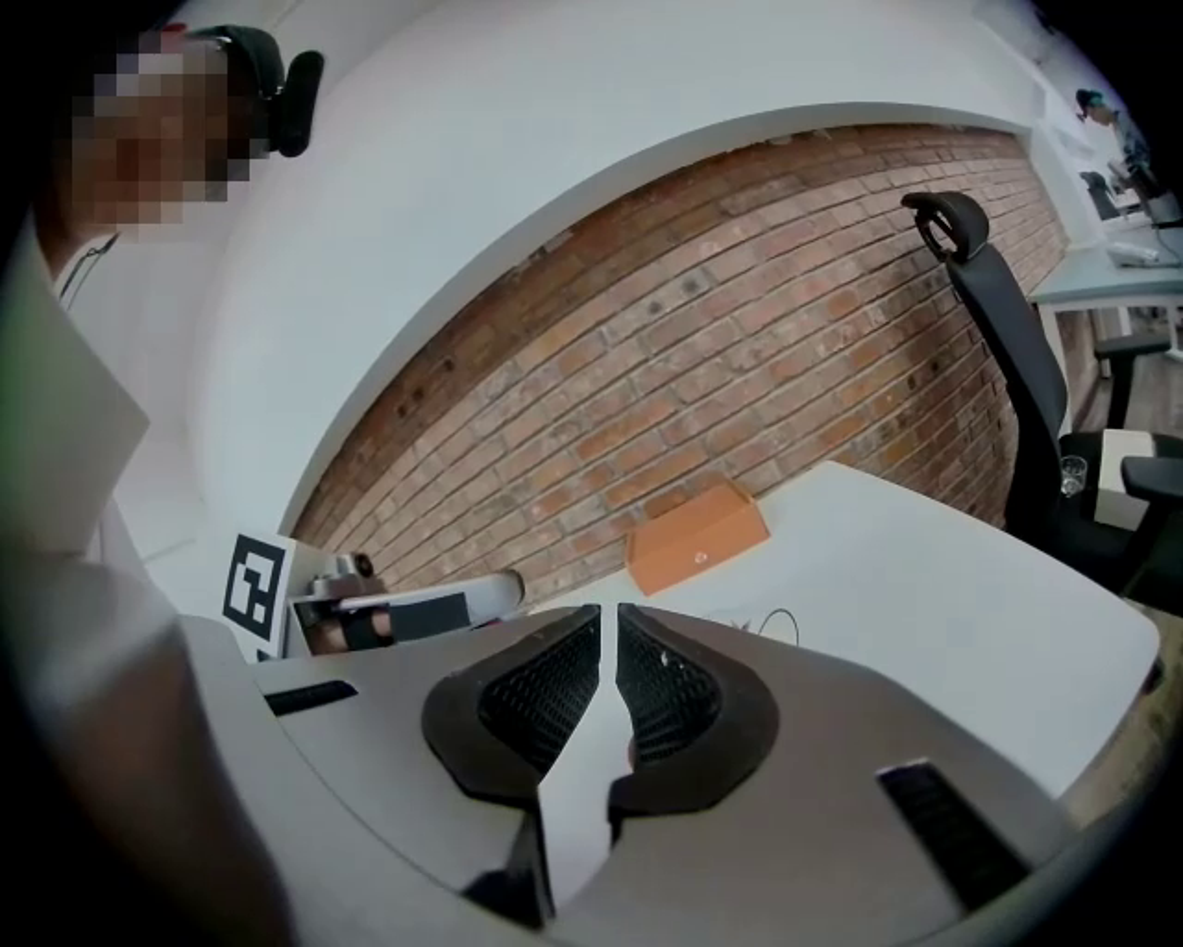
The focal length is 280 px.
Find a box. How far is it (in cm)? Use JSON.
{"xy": [695, 537], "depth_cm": 44.1}
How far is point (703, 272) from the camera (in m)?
0.470
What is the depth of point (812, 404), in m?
0.489
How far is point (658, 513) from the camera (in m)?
0.592
